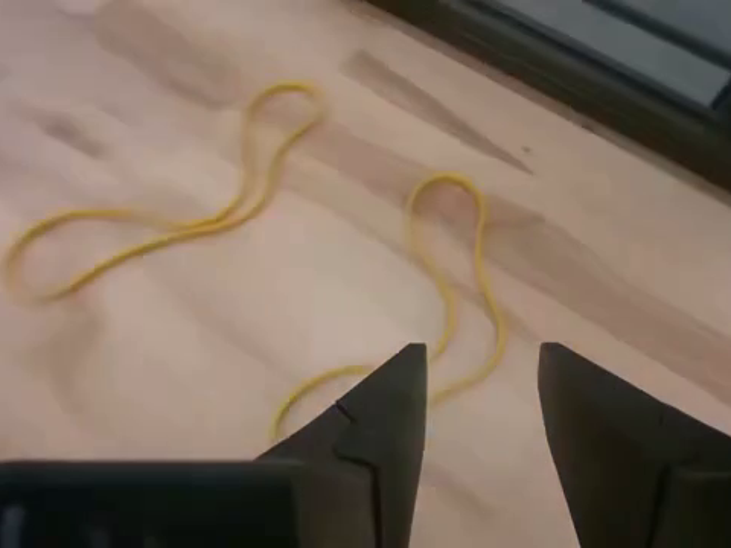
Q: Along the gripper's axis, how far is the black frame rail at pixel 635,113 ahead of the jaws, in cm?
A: 14.9 cm ahead.
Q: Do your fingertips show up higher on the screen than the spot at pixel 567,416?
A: Yes.
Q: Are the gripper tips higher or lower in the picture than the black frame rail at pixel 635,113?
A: In the picture, the gripper tips appear lower than the black frame rail at pixel 635,113.
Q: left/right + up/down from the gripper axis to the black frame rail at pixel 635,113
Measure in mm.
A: Go 82 mm right and 47 mm up.
